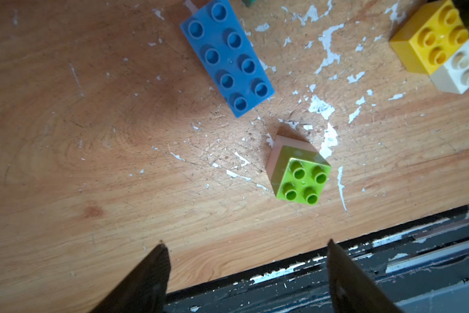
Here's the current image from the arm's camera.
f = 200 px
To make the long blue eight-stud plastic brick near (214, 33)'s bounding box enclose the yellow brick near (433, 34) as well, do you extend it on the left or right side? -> right
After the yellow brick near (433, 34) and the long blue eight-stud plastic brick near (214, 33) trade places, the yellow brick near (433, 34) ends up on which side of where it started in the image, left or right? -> left
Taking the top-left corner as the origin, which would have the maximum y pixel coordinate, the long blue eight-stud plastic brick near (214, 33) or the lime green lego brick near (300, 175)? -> the lime green lego brick
